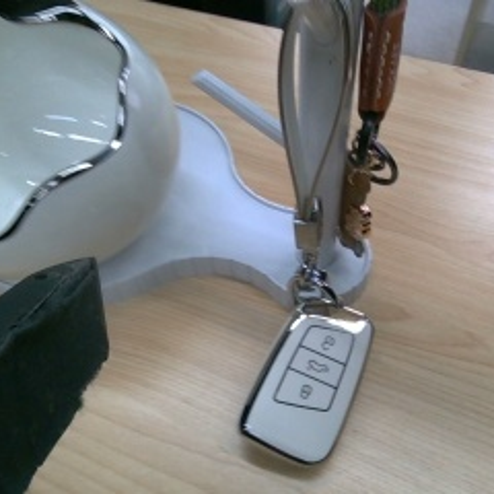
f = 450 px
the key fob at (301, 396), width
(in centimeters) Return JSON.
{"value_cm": 3.7}
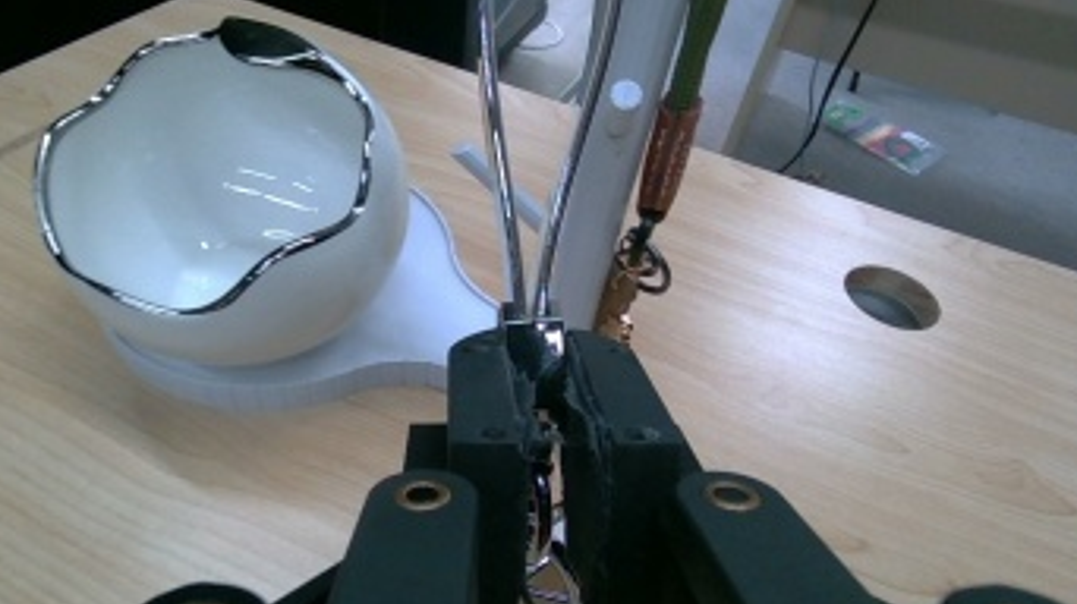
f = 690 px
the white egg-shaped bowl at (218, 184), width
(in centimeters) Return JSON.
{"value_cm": 12.4}
